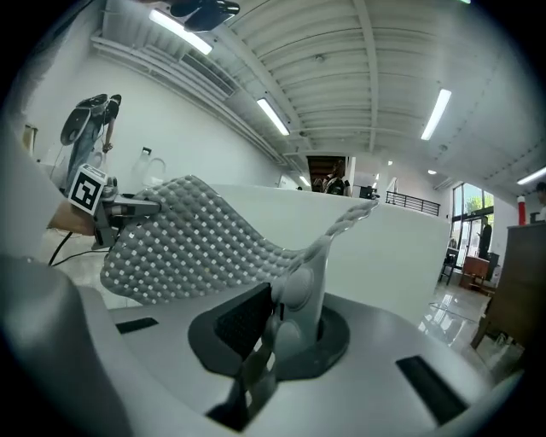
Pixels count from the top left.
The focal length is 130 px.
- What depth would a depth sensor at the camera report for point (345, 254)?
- In camera coordinates, point (345, 254) has a depth of 0.37 m.
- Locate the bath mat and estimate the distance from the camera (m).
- (196, 238), 0.28 m
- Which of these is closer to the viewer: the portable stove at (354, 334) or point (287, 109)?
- This photo doesn't show any portable stove.
